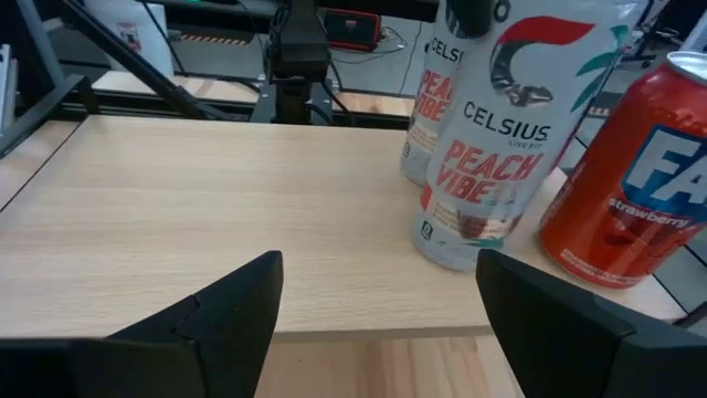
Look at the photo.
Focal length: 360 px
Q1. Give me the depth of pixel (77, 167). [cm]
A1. roughly 23.6cm

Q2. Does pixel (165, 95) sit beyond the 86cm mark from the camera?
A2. no

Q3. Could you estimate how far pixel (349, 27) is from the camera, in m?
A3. roughly 3.001m

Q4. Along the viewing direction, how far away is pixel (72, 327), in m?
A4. roughly 0.158m

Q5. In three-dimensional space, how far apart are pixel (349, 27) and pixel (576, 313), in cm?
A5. roughly 328.9cm

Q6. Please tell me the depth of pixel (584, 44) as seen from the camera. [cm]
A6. roughly 12.2cm

